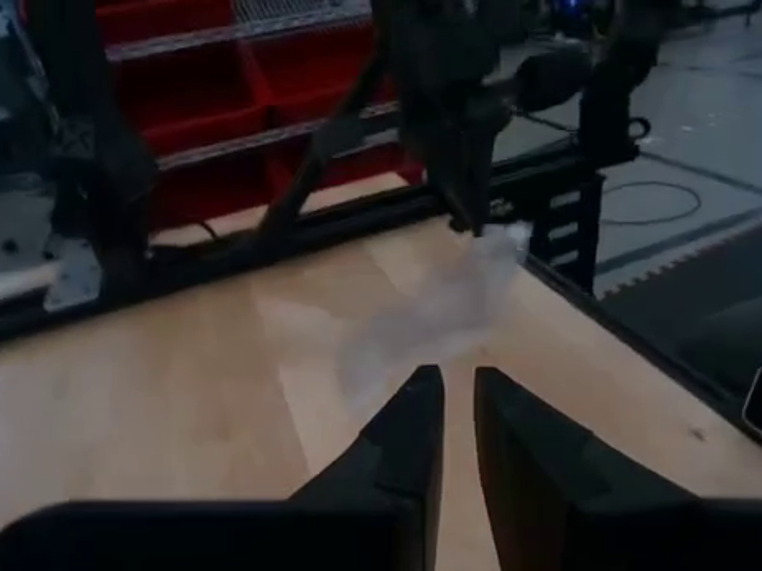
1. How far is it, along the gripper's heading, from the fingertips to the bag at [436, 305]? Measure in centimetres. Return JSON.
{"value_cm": 35.1}
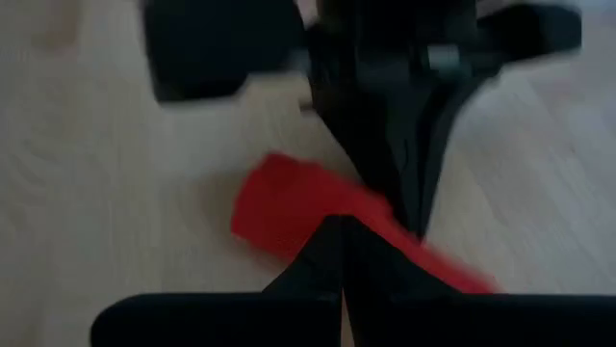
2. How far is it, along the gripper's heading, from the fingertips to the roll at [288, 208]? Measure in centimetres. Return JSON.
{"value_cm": 0.9}
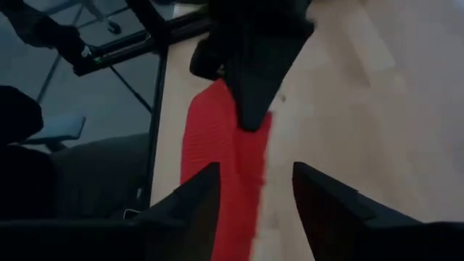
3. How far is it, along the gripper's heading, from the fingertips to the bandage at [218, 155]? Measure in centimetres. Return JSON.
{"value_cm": 3.0}
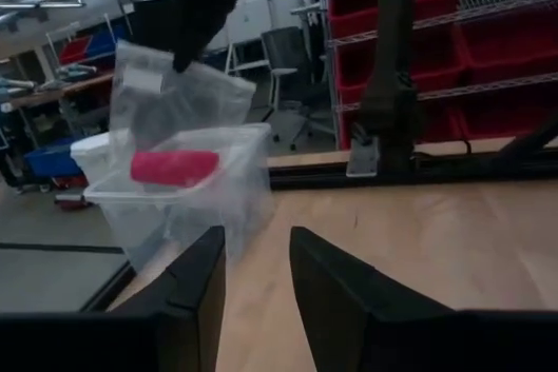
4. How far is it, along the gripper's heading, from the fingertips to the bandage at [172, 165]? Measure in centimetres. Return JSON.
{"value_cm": 31.7}
